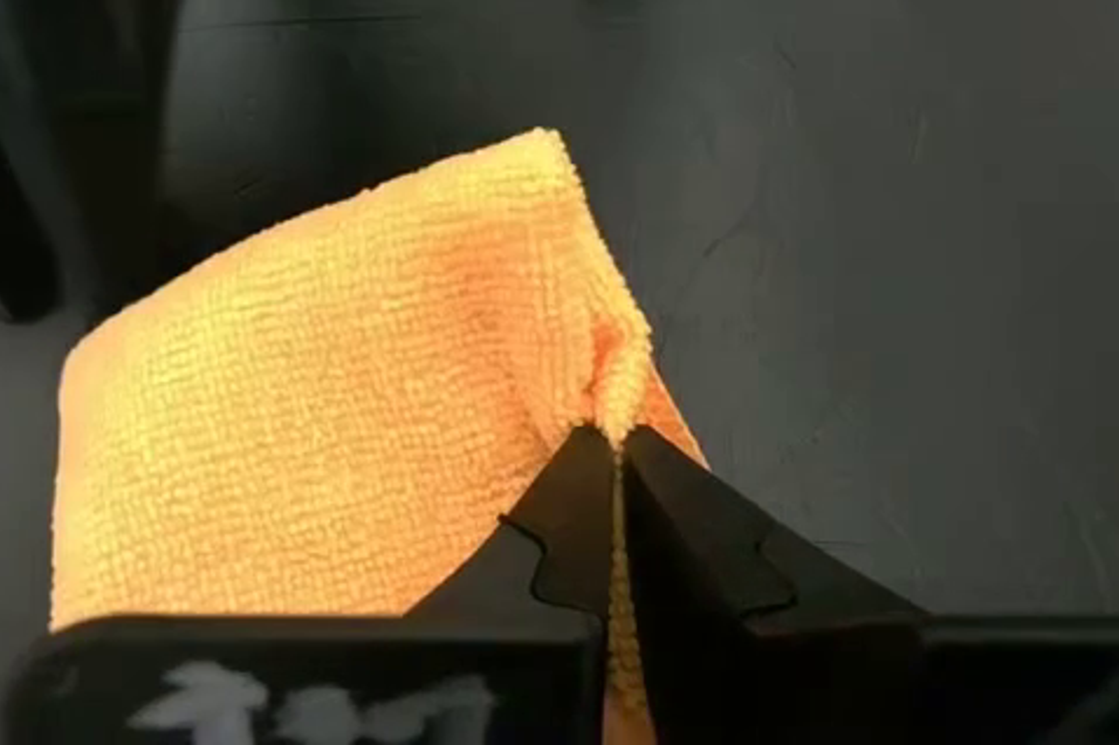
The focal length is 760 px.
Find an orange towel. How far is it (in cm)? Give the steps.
Pixel: (324, 406)
Opposite edges: (54, 553), (624, 283)
Span in pixels = √((624 − 54)² + (553 − 283)²) = 631 px
True span ≈ 9.3 cm
Distance from the camera = focal length × true span / span in pixels = 760 × 9.3 / 631 = 11.2 cm
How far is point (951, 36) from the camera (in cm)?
16.3
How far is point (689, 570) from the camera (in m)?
0.068
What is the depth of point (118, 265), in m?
0.144
